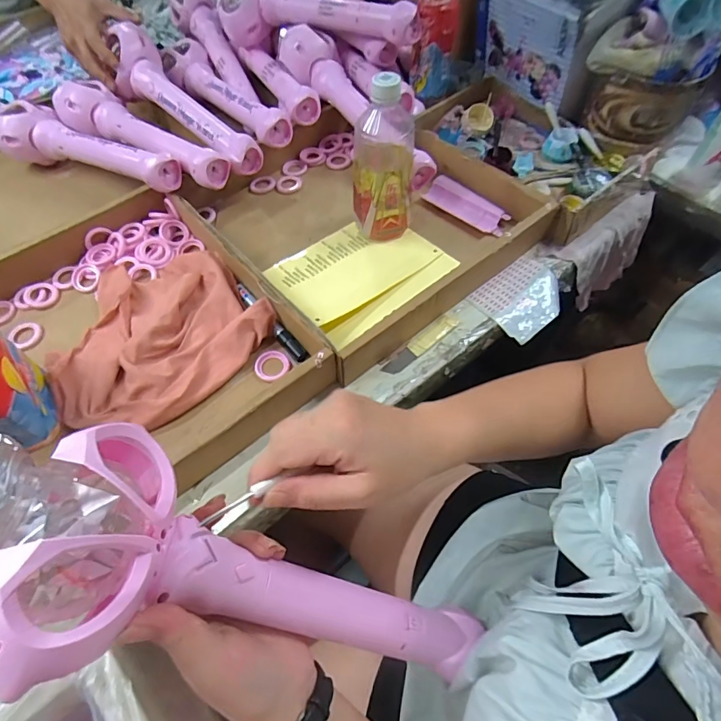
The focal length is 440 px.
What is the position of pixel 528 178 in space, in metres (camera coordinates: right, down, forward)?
(0.234, -0.254, 0.631)

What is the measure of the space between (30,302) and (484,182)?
595 millimetres

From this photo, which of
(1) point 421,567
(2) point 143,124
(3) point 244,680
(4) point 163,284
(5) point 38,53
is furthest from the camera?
(5) point 38,53

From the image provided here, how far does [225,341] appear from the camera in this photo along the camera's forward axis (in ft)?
1.550

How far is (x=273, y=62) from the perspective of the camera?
67.6 centimetres

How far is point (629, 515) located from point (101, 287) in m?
0.574

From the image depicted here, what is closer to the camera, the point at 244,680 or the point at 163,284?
the point at 244,680

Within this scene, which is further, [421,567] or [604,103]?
[604,103]

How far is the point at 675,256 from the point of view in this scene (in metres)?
0.854

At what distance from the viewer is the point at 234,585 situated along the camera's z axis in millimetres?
248

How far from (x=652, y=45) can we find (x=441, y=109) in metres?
0.265

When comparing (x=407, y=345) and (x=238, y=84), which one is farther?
(x=238, y=84)

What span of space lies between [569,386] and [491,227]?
0.289 meters

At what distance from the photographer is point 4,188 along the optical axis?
2.125 ft

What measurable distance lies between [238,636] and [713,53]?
0.788 meters

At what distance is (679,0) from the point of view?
0.550 metres

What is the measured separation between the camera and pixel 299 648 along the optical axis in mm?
275

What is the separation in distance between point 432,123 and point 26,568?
2.370ft

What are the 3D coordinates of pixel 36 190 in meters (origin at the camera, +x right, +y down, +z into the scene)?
(-0.492, -0.258, 0.653)

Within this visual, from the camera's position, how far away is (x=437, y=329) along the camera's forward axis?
511 millimetres

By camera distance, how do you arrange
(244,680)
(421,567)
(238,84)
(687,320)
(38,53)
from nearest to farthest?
(244,680)
(687,320)
(421,567)
(238,84)
(38,53)

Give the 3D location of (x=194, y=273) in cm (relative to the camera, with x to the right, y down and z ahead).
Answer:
(-20.3, -10.7, 53.2)

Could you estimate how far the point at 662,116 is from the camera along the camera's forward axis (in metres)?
0.609
